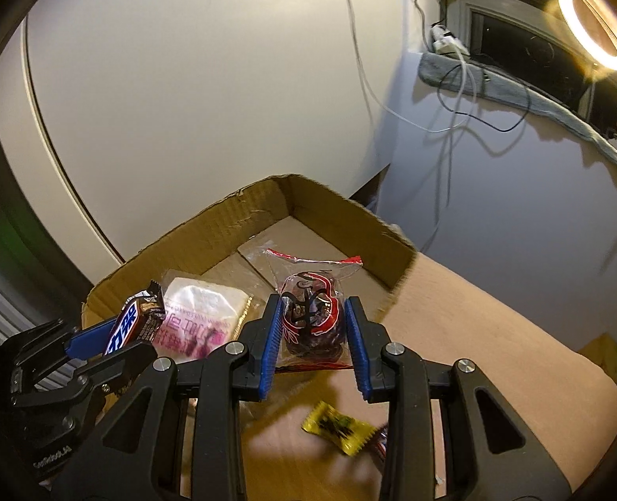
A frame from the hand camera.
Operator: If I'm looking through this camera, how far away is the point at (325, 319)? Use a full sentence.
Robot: The point at (325, 319) appears at a camera distance of 0.104 metres.
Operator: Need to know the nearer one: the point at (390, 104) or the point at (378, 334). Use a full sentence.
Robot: Of the point at (390, 104) and the point at (378, 334), the camera is closer to the point at (378, 334).
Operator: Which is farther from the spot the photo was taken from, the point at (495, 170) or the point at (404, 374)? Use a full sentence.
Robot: For the point at (495, 170) versus the point at (404, 374), the deeper object is the point at (495, 170).
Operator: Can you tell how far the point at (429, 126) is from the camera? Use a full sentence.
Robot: The estimated depth of the point at (429, 126) from the camera is 0.471 metres.
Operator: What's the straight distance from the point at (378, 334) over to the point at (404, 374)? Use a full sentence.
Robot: The actual distance between the point at (378, 334) and the point at (404, 374) is close to 0.025 metres.
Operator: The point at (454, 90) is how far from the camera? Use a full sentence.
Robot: Measured from the camera, the point at (454, 90) is 0.362 metres away.
